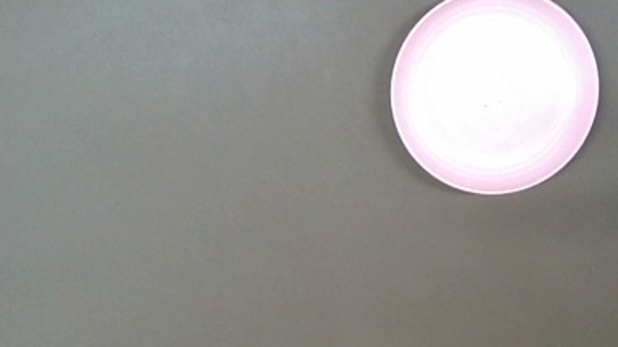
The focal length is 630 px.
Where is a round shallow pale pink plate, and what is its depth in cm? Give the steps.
Position in the image: (495, 89)
Opposite edges: (390, 89), (599, 89)
Size in the image = 599 - 390 = 209 px
Physical size ≈ 20.1 cm
Distance = focal length × physical size / size in the image = 630 × 20.1 / 209 = 60.6 cm
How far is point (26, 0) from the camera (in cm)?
63.3
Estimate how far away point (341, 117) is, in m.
0.64
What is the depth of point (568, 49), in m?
0.60
